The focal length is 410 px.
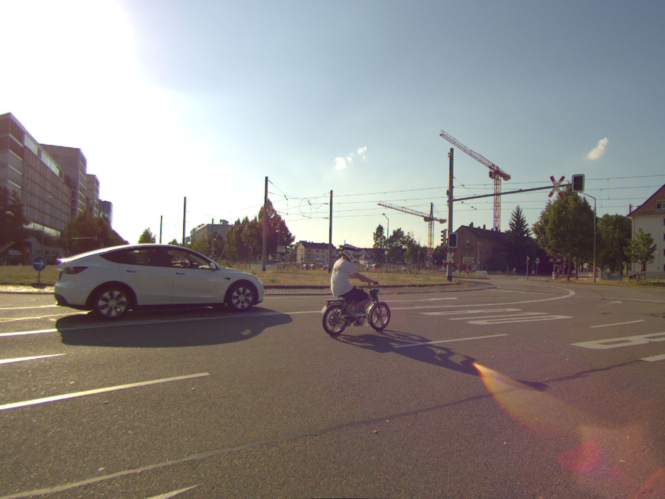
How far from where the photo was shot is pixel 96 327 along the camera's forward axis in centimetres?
807

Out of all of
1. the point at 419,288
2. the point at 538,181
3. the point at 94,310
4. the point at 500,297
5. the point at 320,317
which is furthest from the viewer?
the point at 538,181

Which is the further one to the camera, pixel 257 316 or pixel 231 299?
pixel 231 299

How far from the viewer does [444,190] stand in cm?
2720

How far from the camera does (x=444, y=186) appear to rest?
2731 centimetres

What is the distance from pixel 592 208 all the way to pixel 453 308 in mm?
47758

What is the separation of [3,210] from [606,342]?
70858 millimetres

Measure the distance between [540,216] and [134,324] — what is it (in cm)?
5338

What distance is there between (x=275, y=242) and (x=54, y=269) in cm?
6976

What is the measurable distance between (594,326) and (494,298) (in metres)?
6.07

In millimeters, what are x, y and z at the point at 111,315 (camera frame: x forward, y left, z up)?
(9313, 4950, -1428)

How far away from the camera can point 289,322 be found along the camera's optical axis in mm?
8962

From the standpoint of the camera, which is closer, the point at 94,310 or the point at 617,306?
the point at 94,310

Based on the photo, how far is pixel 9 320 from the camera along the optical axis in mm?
8382

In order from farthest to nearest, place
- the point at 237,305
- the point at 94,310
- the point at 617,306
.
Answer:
the point at 617,306, the point at 237,305, the point at 94,310

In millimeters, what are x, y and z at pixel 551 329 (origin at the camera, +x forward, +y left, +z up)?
(8642, -4695, -1652)

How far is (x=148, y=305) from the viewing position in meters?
9.21

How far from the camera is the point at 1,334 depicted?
6981mm

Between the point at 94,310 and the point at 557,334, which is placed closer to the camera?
the point at 557,334

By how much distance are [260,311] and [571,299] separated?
517 inches

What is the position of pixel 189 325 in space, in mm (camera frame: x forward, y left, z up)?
(8313, 2879, -1478)

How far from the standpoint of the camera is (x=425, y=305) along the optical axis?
41.5 feet

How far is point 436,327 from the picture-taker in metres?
8.73
